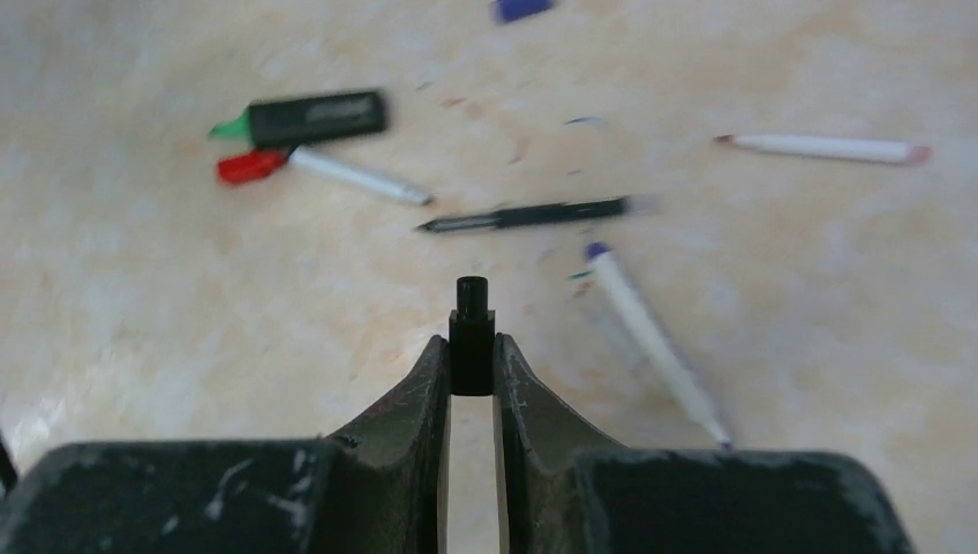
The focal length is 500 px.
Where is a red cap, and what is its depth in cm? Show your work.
Pixel: (246, 167)
Endpoints: (219, 175), (286, 158)
Size in the image = √((286 − 219)² + (175 − 158)²) = 69 px
Actual size ≈ 3.6 cm
Depth = focal length × actual size / size in the image = 500 × 3.6 / 69 = 26.1 cm
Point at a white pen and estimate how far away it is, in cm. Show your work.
Pixel: (824, 147)
Endpoints: (715, 137), (931, 155)
Size in the image = √((931 − 715)² + (155 − 137)²) = 217 px
Actual size ≈ 9.9 cm
Depth = focal length × actual size / size in the image = 500 × 9.9 / 217 = 22.8 cm
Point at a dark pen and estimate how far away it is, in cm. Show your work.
Pixel: (565, 212)
Endpoints: (416, 227), (653, 203)
Size in the image = √((653 − 416)² + (227 − 203)²) = 238 px
Actual size ≈ 11.9 cm
Depth = focal length × actual size / size in the image = 500 × 11.9 / 238 = 25.0 cm
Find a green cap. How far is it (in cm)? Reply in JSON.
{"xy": [232, 129], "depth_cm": 26.9}
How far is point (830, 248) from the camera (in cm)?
23.2
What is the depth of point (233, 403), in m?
0.26
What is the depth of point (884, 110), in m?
0.24
